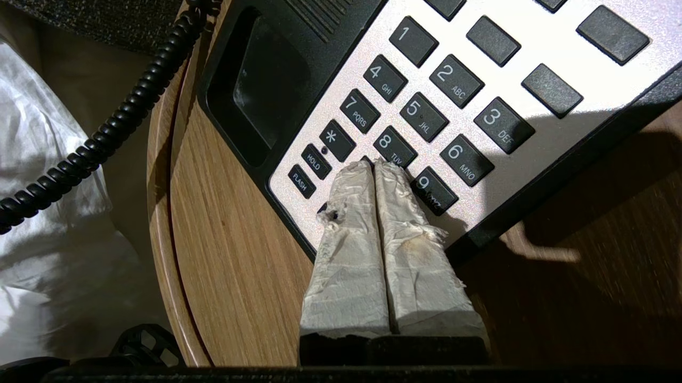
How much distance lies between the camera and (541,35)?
9.2 cm

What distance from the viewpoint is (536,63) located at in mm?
94

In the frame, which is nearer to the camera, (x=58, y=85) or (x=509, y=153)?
(x=509, y=153)

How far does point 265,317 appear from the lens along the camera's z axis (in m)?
0.216

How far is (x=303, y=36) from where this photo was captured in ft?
0.444

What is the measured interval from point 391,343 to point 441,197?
0.201ft

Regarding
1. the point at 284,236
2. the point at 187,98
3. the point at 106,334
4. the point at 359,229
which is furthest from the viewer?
the point at 106,334

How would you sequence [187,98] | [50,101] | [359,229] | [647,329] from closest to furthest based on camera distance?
1. [359,229]
2. [647,329]
3. [187,98]
4. [50,101]

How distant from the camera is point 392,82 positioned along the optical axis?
0.385 ft

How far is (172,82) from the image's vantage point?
0.237m

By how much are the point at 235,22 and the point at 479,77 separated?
0.377 ft

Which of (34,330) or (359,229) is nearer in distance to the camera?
(359,229)

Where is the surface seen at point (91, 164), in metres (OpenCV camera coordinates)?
(-0.156, -0.019, 0.212)

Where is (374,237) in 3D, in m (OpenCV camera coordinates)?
(0.008, 0.011, 0.090)

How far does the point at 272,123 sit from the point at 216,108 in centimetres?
3.4

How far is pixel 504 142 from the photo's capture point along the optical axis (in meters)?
0.101

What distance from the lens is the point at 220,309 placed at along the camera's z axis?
0.238 metres

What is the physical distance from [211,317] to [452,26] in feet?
0.770

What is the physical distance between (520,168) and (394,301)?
5.6cm

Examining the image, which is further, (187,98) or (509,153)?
(187,98)

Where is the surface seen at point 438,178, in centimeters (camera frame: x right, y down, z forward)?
(3.1, -0.5, 11.4)

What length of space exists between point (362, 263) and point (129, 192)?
1.456 feet

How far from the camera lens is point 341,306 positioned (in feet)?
0.241
